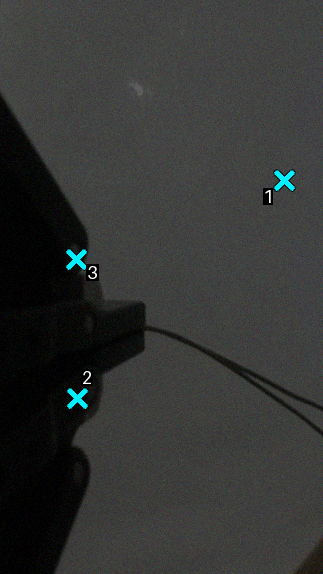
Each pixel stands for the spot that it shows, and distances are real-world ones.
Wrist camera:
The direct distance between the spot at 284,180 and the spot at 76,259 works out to 0.138 m.
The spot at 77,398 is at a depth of 0.126 m.
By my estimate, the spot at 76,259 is 0.121 m from the camera.
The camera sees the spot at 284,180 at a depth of 0.228 m.
